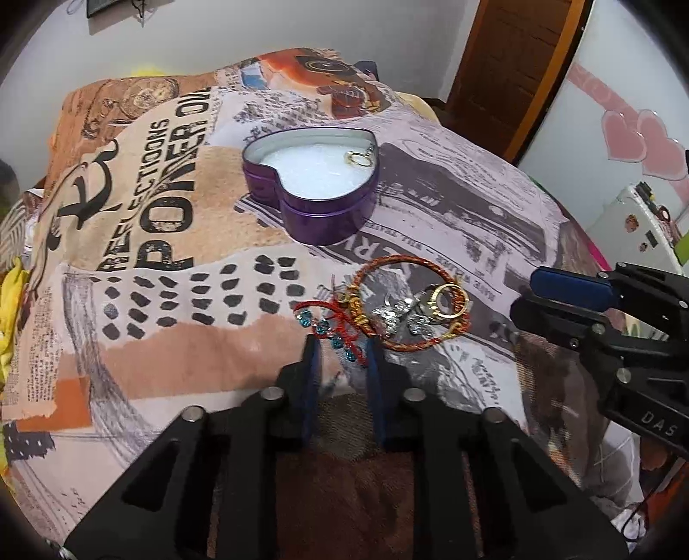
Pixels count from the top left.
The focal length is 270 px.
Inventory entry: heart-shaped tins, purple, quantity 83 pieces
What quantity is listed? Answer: 83 pieces
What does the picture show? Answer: A black gripper is held over bracelets and other jewelry on a printed bedspread, near an open heart-shaped tin.
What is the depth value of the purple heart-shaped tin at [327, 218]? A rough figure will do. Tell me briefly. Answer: The distance between the lens and the purple heart-shaped tin at [327, 218] is 147 mm.
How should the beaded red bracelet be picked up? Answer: Grip it gently and lift slowly so it doesn't snag on the other jewelry.
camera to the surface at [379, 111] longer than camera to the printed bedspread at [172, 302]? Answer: Yes.
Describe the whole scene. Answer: A bed with a printed cover fills most of the view, with an open purple heart-shaped tin and a small pile of jewelry on it. Black gripper jaws reach in from the bottom, and another black device with a blue part is at the right. Behind the bed are pale walls, a brown door and pink heart decorations.
